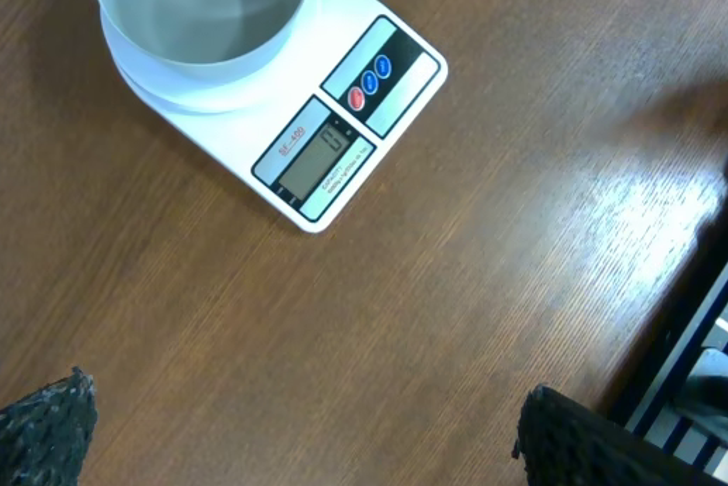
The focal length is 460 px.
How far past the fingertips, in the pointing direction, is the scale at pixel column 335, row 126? roughly 24 cm
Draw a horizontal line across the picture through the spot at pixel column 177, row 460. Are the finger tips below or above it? above
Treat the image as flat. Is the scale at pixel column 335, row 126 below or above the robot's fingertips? above
